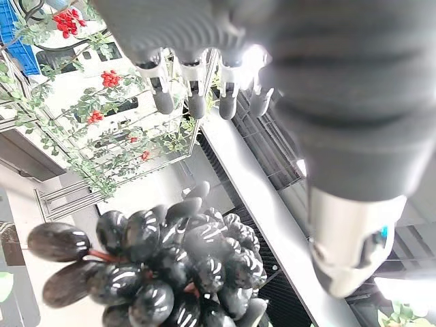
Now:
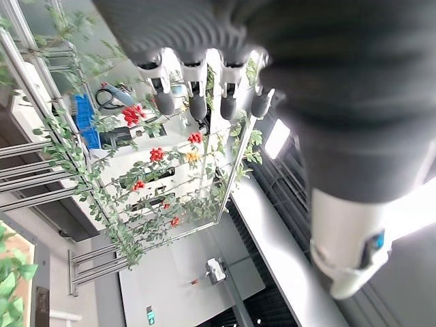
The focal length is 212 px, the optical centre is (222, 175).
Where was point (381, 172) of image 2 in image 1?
on the gripper
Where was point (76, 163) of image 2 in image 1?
[7, 86]
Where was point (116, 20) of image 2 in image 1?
on the gripper
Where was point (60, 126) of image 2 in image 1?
out of view
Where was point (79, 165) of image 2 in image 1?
[11, 89]
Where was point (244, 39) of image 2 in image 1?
on the gripper
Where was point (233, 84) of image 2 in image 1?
on the gripper
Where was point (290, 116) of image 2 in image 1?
on the gripper
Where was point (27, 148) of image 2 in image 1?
out of view
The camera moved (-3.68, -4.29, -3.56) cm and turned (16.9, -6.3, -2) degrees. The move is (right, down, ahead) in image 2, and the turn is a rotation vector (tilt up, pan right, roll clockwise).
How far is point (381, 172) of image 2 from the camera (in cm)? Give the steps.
Same point in image 1: it moves with the camera, so can't triangulate
Depth ≈ 5.8 cm
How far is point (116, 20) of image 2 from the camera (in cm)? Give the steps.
Same point in image 1: it moves with the camera, so can't triangulate
Depth ≈ 6.8 cm
